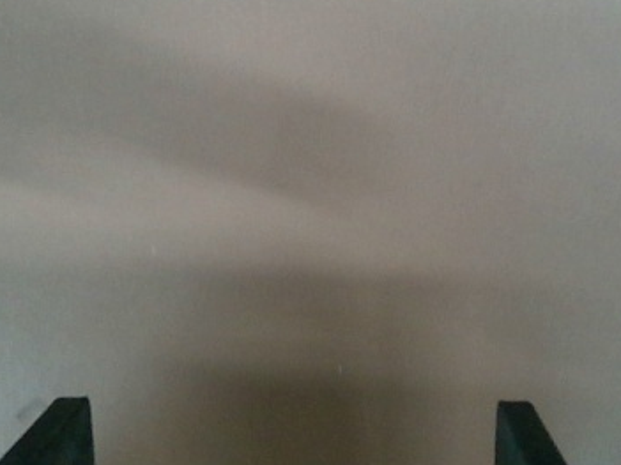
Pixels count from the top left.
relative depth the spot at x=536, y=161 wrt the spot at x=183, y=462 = -0.101 metres
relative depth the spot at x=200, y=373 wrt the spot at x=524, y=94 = 0.083 metres
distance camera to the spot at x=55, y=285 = 0.304 metres
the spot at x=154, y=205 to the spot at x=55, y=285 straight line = 0.064 metres
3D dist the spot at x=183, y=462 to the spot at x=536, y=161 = 0.227 metres
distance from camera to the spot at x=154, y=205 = 0.279 metres
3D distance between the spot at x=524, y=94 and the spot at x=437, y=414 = 0.156 metres
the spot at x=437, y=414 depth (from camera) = 0.319 metres
